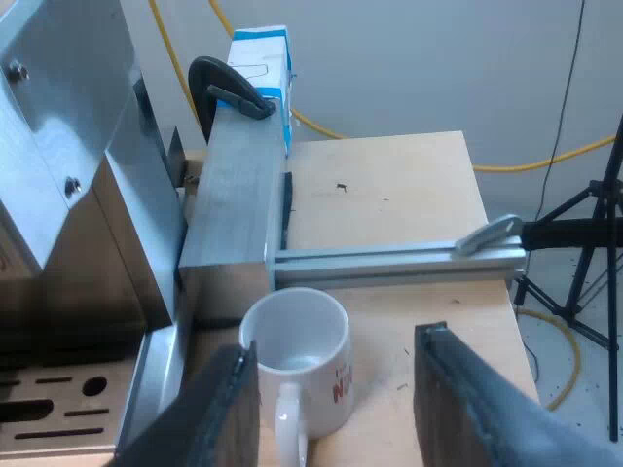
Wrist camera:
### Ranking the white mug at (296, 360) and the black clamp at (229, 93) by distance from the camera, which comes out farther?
the black clamp

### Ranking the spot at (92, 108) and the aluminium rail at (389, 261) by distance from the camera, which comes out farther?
the aluminium rail at (389, 261)

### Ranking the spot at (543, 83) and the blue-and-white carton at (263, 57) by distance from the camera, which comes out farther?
the spot at (543, 83)

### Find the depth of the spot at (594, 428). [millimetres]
1260 millimetres

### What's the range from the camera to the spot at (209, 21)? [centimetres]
122.0 centimetres

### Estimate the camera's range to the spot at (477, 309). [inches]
21.7 inches

